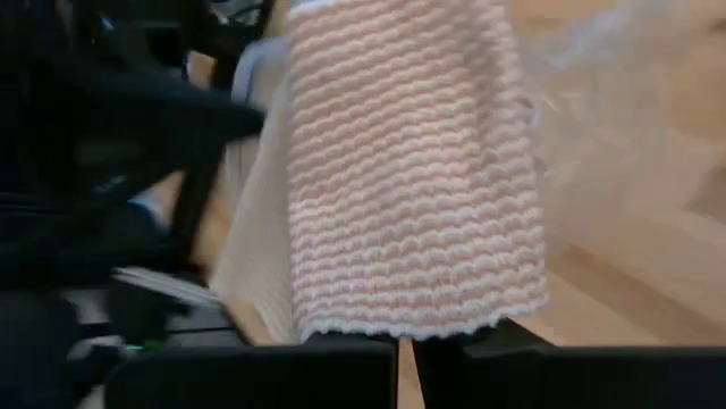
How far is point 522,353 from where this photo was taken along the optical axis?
4.0 cm

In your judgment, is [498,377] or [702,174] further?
[702,174]

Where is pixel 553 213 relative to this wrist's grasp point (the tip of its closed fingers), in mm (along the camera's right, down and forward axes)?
(140, -13, 185)

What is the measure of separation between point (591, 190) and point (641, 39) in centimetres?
11.3

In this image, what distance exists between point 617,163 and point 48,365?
2.671 feet

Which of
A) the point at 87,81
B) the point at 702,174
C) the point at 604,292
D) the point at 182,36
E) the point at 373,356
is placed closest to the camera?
the point at 373,356

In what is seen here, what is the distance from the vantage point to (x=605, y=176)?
10.77 inches

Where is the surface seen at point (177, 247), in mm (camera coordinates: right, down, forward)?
(-320, 69, 616)

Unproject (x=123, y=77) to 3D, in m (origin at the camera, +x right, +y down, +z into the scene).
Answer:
(-0.084, -0.044, 0.125)

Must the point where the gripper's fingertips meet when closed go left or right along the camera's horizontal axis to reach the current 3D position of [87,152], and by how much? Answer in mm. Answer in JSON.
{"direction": "left", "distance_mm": 109}

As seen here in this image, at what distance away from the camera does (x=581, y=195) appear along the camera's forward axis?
28.3 cm

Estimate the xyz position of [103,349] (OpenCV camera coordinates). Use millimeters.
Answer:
(-467, 254, 642)

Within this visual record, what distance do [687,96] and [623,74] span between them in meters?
0.04

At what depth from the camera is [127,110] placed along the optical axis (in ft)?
0.41

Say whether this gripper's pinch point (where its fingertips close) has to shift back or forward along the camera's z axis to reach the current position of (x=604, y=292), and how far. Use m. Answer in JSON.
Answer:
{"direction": "forward", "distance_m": 0.164}

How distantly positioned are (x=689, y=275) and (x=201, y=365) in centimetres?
31.5

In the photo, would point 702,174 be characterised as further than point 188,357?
Yes

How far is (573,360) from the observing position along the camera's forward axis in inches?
1.36

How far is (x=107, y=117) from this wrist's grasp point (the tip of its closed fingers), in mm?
112

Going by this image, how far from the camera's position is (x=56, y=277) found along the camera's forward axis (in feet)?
1.58

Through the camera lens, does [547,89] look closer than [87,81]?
No

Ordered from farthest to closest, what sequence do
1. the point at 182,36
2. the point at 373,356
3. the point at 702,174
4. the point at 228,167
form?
the point at 228,167 > the point at 182,36 > the point at 702,174 > the point at 373,356

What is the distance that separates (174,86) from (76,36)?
0.04 metres

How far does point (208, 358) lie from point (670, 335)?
320mm

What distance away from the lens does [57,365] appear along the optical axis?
58.8cm

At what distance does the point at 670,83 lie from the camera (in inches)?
9.90

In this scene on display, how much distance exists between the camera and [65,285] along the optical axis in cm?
50.0
